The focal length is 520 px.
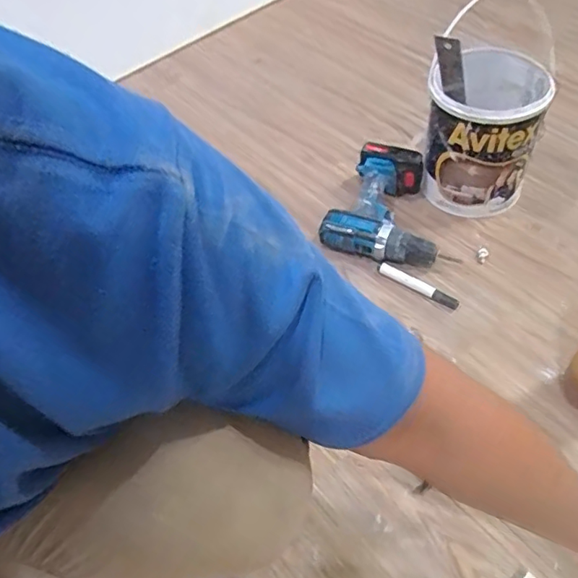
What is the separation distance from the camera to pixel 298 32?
1.34m

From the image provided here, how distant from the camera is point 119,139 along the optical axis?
20.9 cm

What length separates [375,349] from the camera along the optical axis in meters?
0.29

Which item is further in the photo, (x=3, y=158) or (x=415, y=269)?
(x=415, y=269)

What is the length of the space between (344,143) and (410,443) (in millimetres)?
806

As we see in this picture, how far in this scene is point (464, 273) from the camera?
801 millimetres

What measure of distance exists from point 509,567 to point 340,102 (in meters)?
0.94

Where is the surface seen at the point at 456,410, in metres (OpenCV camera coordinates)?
(0.111, 0.080, 0.322)

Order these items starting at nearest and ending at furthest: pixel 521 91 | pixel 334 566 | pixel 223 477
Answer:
pixel 223 477 → pixel 334 566 → pixel 521 91

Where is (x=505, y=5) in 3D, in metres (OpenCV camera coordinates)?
(0.496, -0.629, 1.239)

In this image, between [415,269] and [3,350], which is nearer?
[3,350]

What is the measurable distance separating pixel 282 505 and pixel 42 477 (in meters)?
0.12

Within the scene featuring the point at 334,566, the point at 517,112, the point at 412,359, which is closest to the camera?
the point at 412,359

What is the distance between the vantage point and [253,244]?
0.775ft

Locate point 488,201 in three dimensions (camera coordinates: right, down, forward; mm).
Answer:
(329, -139, 848)

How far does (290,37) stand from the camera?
1.33 metres

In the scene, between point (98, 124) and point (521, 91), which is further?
point (521, 91)

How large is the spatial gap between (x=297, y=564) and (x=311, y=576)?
2.0cm

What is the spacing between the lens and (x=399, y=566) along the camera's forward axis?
1.749 ft

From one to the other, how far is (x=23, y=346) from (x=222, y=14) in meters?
1.80

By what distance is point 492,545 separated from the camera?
1.742ft

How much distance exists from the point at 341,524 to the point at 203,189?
0.48 m

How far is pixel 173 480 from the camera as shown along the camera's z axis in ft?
0.82
